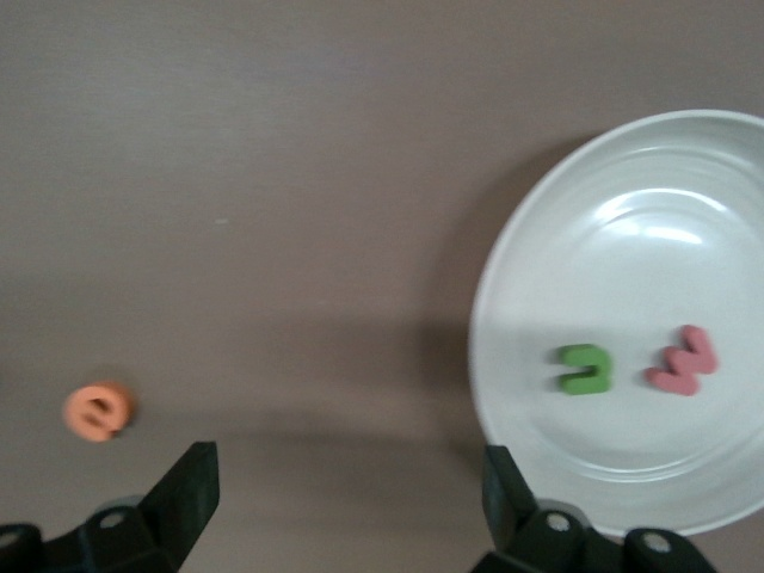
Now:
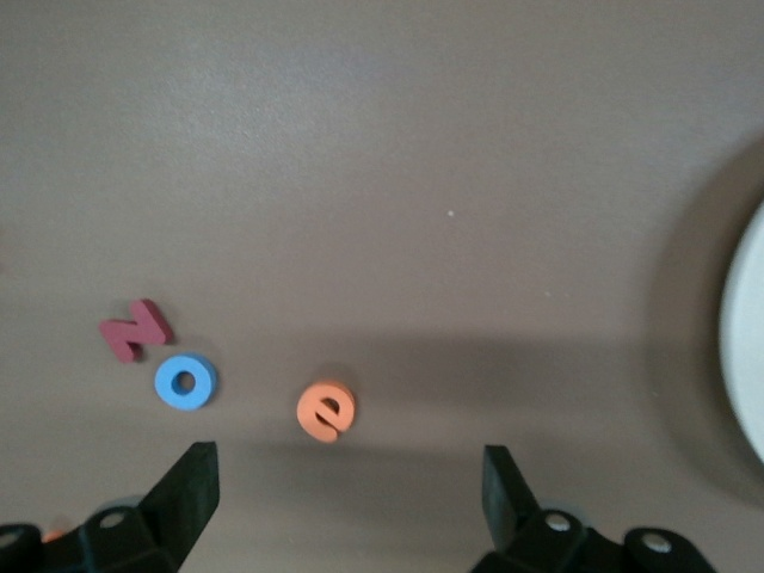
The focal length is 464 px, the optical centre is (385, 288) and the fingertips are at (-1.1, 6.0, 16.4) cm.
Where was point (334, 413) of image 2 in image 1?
[105, 413]
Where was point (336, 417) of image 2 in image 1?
[107, 416]
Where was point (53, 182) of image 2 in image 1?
out of view
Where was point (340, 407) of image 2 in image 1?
[111, 407]
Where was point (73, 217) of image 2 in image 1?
out of view
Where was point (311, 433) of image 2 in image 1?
[80, 433]
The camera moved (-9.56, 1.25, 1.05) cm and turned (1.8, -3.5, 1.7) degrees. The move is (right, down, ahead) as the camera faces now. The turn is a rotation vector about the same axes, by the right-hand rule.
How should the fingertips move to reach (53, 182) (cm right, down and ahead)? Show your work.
In image 1: out of view, so can't triangulate
Estimated depth: about 20.3 cm
Right of the camera: about -14.7 cm
Down from the camera: about -4.7 cm
Offset = (right, down, depth) - fingertips = (-14.7, -4.7, 20.3) - (-1.1, 6.0, 16.4) = (-13.6, -10.7, 3.9) cm
Between the fingers? no
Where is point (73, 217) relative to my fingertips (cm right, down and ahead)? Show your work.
In image 1: out of view, so can't triangulate
Estimated depth: about 20.5 cm
Right of the camera: about -14.0 cm
Down from the camera: about -3.2 cm
Offset = (right, down, depth) - fingertips = (-14.0, -3.2, 20.5) - (-1.1, 6.0, 16.4) = (-12.9, -9.2, 4.1) cm
Between the fingers? no
